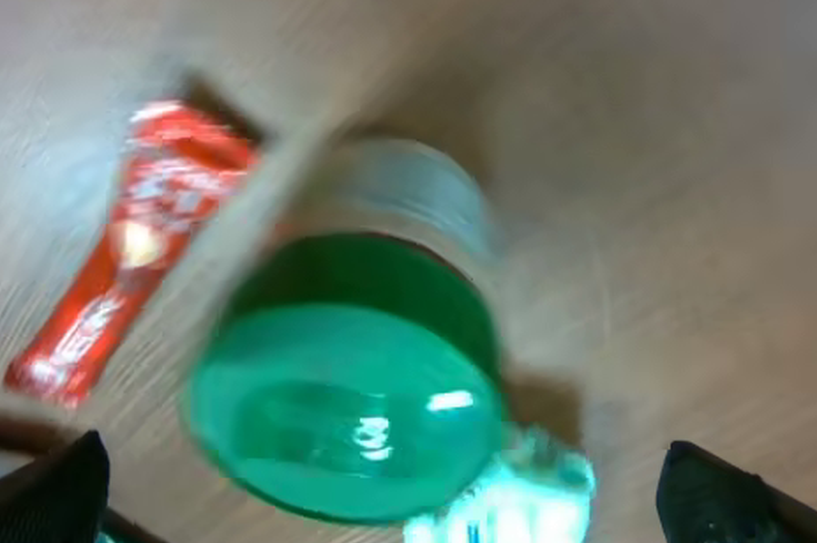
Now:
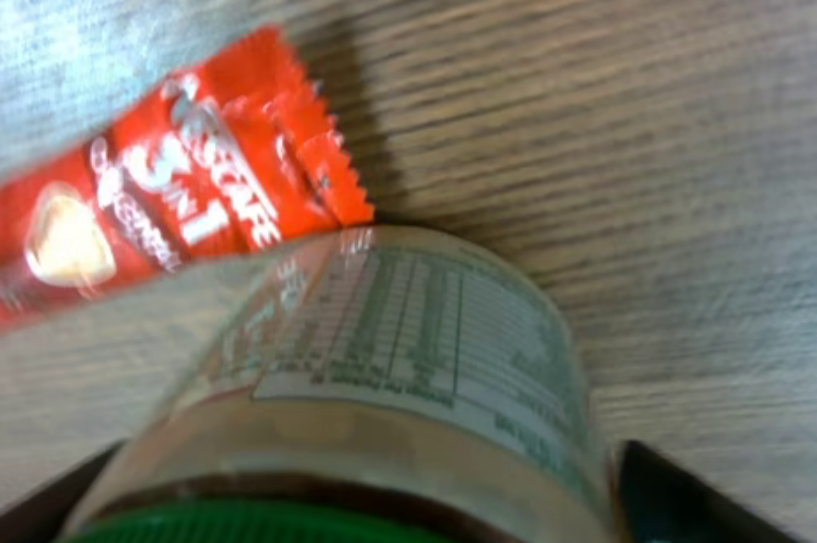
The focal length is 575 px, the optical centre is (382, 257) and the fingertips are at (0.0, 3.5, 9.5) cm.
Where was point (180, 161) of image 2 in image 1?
[158, 176]
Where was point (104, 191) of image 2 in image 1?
[138, 213]
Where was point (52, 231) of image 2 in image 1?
[128, 244]
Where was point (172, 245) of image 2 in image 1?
[184, 218]
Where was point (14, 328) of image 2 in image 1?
[142, 301]
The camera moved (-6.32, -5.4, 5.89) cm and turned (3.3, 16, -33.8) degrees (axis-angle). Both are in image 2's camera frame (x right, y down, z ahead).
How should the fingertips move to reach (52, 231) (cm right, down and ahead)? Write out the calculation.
Match in image 1: (128, 244)
Lens distortion: small
Without the rotation = (128, 244) rotated by (-3.3, -16, 33.8) degrees = (-31, 62)
Shift in y = 62 - 231 = -169 px
Pixels from centre = 62 - 257 = -195 px
Depth = (focal length × move down - pixels from centre × move ahead) / shift = (575 × (-5.4) - (-195) × 5.89) / (-169) = (-3105 - (-1148.55)) / (-169) = -1956.45 / (-169) = 11.6 cm
Right of the camera = (x - centre x) × depth / focal length = (52 - 382) × 11.6 / 575 = -6.7 cm
Down from the camera = (y - centre y) × depth / focal length = (231 - 257) × 11.6 / 575 = -0.5 cm
From the fingertips = (right, down, depth) - fingertips = (-6.7, -0.5, 11.6) - (0.0, 3.5, 9.5) = (-6.7, -4.0, 2.1) cm
Between the fingers? no
